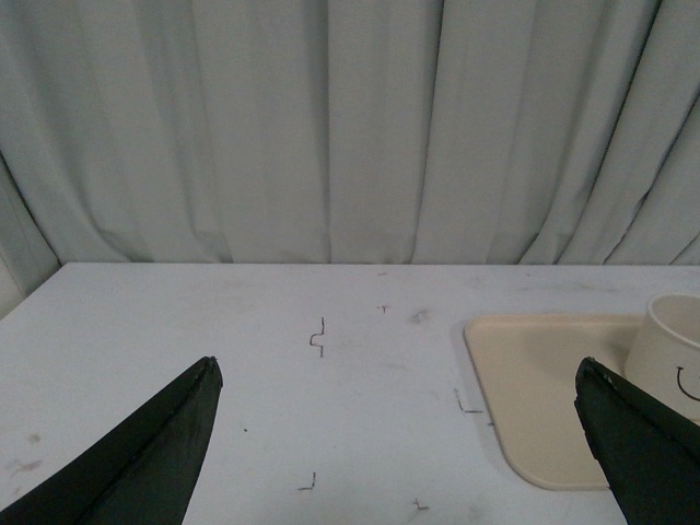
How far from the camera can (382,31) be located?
1.473 feet

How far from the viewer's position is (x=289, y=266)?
2.091ft

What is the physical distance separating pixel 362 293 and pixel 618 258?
1.265ft

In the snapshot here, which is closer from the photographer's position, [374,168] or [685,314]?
[685,314]

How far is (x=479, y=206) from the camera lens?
0.57 metres

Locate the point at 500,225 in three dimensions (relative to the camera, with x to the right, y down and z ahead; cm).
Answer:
(20.7, -5.9, 59.9)

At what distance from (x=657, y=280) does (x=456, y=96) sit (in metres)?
0.40

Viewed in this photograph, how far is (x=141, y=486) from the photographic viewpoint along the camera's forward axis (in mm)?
70

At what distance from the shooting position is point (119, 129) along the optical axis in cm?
50.0

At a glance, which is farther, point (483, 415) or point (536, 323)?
point (536, 323)

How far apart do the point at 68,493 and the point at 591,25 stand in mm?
568

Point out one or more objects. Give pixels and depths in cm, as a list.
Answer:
- mug (669, 356): 36.1 cm
- plate (537, 373): 45.4 cm

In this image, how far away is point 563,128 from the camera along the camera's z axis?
0.52 meters

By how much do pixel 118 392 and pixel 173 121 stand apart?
304 mm

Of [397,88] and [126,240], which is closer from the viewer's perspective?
[397,88]

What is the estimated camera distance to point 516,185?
22.09 inches

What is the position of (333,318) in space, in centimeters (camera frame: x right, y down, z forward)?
(-2.0, 6.1, 53.3)

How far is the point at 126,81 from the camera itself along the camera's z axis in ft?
1.54
